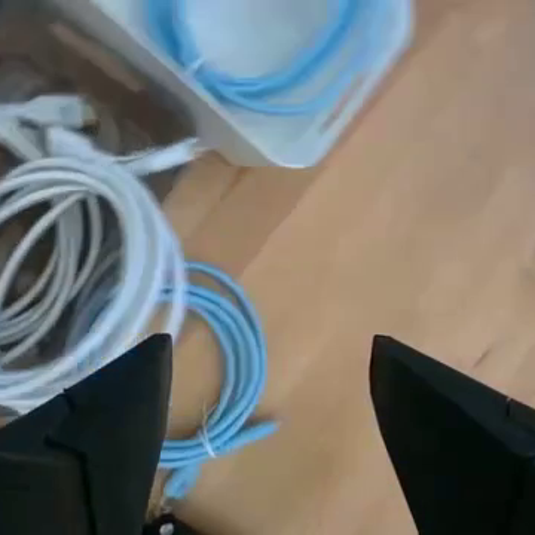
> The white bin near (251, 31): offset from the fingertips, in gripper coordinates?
Right: 0.9cm, up: 10.1cm, forward: 28.9cm
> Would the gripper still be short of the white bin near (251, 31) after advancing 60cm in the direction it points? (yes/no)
No
